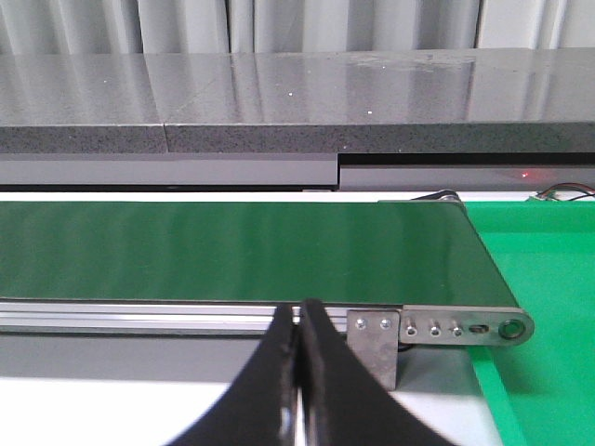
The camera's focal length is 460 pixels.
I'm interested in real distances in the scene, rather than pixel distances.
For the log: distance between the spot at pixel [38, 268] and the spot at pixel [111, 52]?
Approximately 100.6 cm
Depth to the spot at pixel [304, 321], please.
Approximately 10.1 cm
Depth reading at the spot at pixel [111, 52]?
Approximately 119.3 cm
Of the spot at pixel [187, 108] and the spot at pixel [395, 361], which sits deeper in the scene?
The spot at pixel [187, 108]
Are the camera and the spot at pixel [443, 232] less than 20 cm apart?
No
